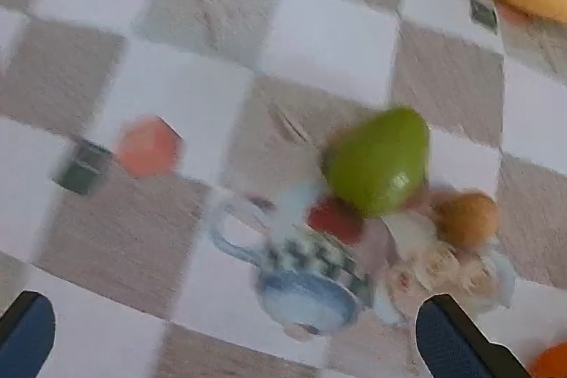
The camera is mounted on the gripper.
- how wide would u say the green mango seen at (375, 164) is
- Something like 35 mm.
